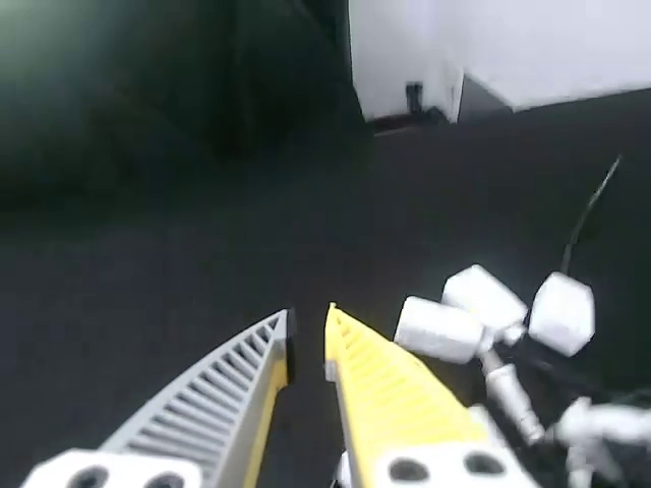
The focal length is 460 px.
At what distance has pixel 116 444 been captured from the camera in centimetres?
7.6

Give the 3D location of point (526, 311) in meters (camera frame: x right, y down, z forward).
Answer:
(0.131, 0.045, 0.287)

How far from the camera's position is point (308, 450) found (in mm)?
251

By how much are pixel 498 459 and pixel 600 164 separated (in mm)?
374

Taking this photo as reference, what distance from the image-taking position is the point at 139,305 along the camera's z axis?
33.6 centimetres

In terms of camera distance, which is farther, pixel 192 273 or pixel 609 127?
pixel 609 127

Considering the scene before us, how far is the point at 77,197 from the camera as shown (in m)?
0.440

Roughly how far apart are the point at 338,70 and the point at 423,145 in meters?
0.133

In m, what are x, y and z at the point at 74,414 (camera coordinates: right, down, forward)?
(-0.147, 0.108, 0.285)

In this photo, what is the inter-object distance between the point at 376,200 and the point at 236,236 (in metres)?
0.117

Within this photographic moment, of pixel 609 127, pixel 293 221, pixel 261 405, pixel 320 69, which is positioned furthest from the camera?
pixel 320 69

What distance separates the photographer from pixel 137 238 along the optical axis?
0.385 metres

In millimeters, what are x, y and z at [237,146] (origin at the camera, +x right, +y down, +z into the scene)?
(-77, -91, 462)

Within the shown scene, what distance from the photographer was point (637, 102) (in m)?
0.422

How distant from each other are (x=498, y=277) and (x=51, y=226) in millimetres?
375

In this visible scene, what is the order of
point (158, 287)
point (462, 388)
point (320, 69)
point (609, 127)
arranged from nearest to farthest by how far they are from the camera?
point (462, 388)
point (158, 287)
point (609, 127)
point (320, 69)

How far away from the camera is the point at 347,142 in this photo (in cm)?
43.7

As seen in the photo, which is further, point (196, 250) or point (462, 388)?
point (196, 250)

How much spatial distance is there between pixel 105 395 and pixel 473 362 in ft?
0.741

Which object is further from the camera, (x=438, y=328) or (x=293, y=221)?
(x=293, y=221)

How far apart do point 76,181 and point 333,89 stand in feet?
0.897

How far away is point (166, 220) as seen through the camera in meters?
0.397

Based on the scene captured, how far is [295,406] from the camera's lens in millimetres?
269
